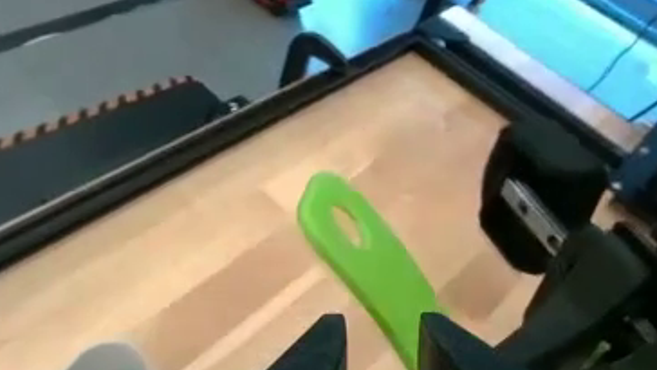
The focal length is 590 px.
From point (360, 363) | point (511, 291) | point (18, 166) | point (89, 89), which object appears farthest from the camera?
point (89, 89)

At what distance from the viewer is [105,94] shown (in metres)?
1.817

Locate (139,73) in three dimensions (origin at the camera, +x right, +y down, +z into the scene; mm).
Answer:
(-615, -361, 1928)

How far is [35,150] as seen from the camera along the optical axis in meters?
1.566

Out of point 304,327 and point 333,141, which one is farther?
point 333,141

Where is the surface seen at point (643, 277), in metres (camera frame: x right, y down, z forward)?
(0.100, 0.029, 0.183)

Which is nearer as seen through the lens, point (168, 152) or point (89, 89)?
point (168, 152)

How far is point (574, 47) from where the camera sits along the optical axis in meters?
2.790

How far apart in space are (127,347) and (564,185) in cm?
25.2

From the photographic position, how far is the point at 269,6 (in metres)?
2.362

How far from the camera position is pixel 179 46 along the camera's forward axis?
2.085m

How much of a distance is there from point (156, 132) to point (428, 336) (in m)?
1.733

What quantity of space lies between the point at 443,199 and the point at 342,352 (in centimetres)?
54.7

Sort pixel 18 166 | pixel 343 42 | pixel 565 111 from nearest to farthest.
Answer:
pixel 565 111 < pixel 18 166 < pixel 343 42

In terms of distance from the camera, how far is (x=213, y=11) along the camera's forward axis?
2.284m

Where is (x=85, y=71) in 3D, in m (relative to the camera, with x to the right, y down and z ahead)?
(-0.765, -0.355, 1.860)

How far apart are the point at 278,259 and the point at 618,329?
1.122 feet

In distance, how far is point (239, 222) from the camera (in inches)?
20.48

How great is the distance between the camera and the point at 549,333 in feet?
0.594

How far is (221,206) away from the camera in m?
0.527

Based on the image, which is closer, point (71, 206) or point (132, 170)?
point (71, 206)

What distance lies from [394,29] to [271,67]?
25.17 inches

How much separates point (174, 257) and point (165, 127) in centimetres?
135.9
